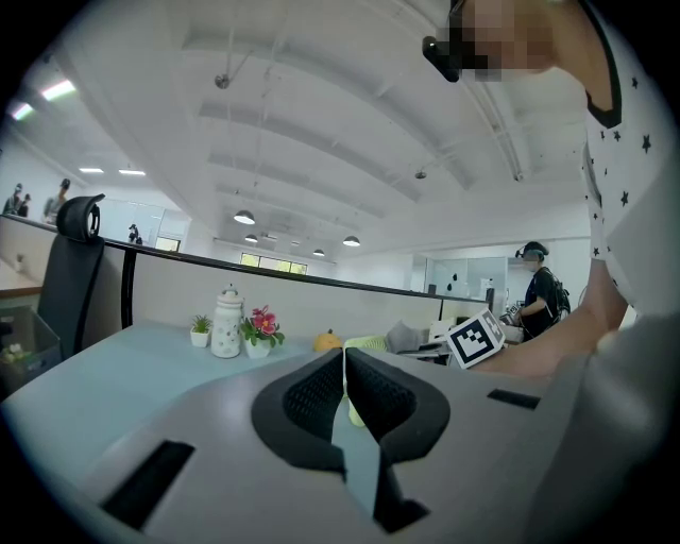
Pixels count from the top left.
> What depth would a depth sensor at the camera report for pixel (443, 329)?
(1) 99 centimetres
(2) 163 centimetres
(1)
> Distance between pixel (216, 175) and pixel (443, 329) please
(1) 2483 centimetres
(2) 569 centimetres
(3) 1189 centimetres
(2)
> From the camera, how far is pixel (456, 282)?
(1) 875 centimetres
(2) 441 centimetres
(2)
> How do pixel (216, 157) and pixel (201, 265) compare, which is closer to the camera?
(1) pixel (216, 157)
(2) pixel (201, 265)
(2)
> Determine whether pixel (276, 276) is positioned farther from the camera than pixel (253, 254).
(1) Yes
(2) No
(2)
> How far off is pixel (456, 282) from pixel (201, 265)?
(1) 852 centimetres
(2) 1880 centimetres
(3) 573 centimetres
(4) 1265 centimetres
(3)
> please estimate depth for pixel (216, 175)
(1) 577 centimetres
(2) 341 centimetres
(2)
